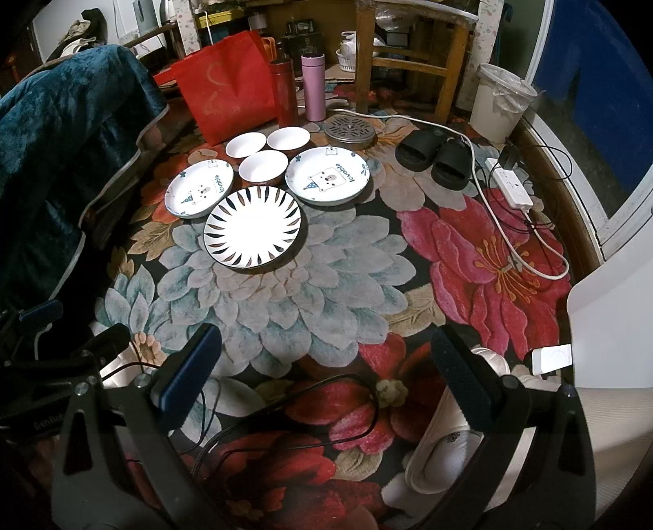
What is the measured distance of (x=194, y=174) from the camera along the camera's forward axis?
0.561m

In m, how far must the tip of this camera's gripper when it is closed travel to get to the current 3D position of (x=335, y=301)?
0.286

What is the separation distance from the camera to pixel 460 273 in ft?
1.416

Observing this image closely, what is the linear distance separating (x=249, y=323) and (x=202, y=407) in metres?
0.169

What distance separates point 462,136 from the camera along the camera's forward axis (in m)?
0.625

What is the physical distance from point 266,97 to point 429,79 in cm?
64.5

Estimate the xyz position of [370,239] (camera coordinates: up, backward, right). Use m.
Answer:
(0.039, -0.473, 0.092)

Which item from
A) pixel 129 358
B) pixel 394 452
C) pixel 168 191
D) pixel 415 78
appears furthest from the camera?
pixel 415 78

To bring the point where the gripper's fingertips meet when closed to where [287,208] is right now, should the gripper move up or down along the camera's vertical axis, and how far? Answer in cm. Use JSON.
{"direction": "up", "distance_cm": 14.1}

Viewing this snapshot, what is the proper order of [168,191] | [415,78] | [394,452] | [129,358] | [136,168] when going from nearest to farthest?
1. [394,452]
2. [129,358]
3. [168,191]
4. [136,168]
5. [415,78]

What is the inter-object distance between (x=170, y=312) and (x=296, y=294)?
246 millimetres

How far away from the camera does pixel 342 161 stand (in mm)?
566

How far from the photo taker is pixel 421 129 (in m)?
0.673

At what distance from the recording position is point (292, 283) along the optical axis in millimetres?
431

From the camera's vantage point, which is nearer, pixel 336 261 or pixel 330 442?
pixel 330 442

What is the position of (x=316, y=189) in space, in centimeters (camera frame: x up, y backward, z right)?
(15.4, -53.2, -1.3)

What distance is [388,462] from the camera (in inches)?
10.91

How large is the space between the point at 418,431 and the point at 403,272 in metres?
0.279

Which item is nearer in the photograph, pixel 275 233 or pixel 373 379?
pixel 373 379

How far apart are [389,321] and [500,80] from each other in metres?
0.777

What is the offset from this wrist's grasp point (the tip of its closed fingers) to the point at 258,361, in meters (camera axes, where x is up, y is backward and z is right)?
(-0.123, -0.234, -0.102)

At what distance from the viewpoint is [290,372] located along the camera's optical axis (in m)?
0.355

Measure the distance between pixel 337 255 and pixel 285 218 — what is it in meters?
0.128

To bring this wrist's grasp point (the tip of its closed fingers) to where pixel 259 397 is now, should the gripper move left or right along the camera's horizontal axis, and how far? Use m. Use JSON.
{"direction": "left", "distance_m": 0.098}

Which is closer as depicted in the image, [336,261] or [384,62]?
[336,261]

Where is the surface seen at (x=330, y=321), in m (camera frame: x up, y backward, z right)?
(-0.099, -0.396, 0.013)

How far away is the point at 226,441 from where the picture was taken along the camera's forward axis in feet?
0.963
